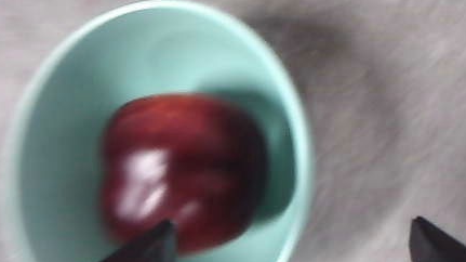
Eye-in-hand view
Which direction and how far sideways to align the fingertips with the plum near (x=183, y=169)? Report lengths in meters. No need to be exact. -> 0.04 meters to the left.
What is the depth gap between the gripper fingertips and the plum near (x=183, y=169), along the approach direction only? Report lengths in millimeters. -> 46 millimeters.
